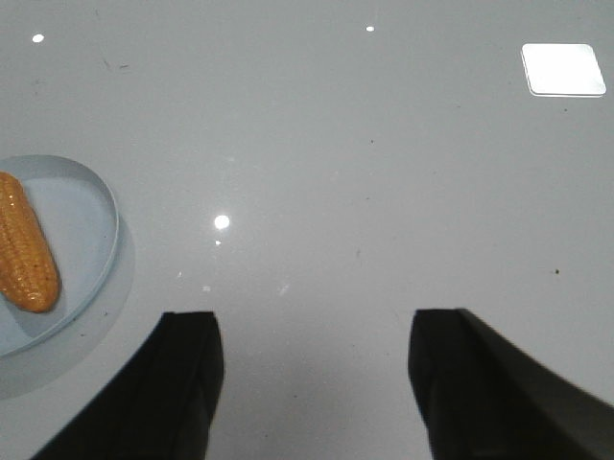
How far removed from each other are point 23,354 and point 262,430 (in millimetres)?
185

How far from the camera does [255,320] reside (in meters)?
0.352

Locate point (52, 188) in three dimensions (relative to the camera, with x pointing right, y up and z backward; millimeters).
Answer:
(-224, 27, -424)

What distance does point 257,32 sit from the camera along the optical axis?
523 mm

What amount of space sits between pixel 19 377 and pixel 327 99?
34.7 centimetres

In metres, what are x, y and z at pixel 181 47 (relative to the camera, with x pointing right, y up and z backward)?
(-0.132, 0.186, -0.515)

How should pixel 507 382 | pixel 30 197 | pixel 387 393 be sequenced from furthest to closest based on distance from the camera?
pixel 30 197 > pixel 387 393 > pixel 507 382

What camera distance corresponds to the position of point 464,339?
9.7 cm

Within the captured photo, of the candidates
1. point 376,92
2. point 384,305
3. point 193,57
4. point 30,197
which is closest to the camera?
point 384,305

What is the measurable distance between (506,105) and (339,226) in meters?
0.207

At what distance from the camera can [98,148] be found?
447mm

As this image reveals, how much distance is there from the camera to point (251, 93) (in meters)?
0.475

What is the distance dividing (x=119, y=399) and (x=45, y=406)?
0.304 metres

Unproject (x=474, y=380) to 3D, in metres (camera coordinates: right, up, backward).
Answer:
(0.031, -0.029, -0.087)

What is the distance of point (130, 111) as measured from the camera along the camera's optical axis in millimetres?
469

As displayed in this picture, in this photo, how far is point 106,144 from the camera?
1.470 ft

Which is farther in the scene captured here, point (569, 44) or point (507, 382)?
point (569, 44)

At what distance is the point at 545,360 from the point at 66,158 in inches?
16.27

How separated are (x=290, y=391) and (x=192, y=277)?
0.117 m

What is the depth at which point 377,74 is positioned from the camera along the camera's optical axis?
480 mm

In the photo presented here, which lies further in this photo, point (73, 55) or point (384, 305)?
point (73, 55)

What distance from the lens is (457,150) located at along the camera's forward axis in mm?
424

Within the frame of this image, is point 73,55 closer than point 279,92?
No
